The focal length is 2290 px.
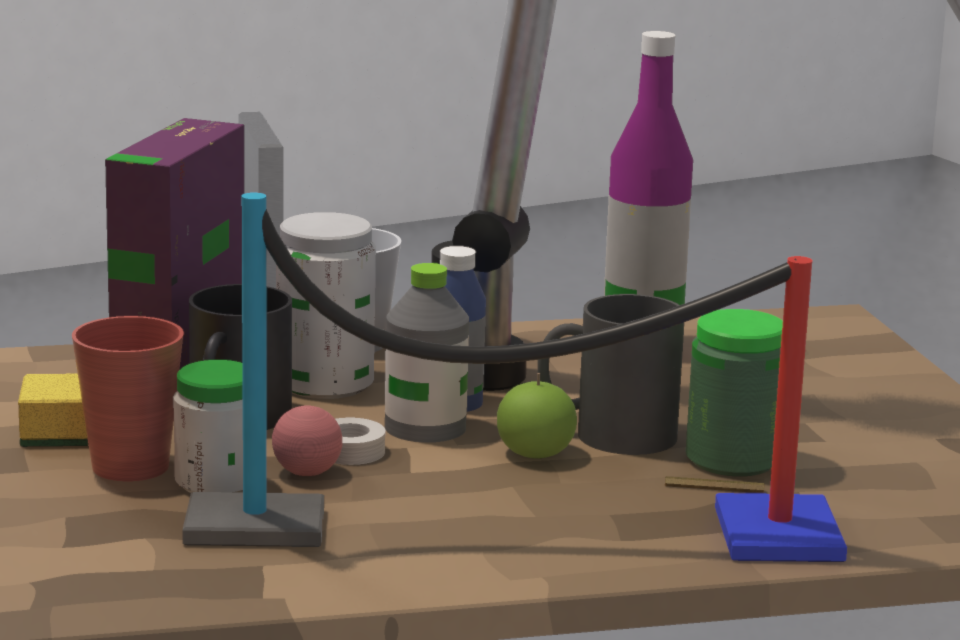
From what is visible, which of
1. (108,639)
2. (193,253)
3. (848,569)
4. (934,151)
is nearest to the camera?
(108,639)

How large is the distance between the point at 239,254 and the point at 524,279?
272.4 cm

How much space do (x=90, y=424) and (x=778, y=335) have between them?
1.820ft

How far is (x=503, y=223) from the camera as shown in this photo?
200.0cm

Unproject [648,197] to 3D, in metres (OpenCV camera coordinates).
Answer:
(0.153, -0.111, 2.084)

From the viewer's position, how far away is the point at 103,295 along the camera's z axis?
4.627 metres

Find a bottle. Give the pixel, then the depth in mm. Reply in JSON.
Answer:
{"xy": [650, 187], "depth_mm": 2081}

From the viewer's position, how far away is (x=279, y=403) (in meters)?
1.946

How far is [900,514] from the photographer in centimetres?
181.1

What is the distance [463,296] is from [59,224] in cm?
293.9

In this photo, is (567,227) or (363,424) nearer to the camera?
(363,424)

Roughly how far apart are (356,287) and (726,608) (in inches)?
19.03

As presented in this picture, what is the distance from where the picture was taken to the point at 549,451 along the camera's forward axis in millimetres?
1880

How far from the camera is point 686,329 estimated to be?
2227 mm

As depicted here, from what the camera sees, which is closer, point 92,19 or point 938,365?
point 938,365

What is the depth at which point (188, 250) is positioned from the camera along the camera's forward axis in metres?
1.991

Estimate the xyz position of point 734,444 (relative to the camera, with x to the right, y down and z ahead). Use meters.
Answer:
(0.206, 0.101, 1.860)

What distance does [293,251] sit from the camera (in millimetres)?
1982
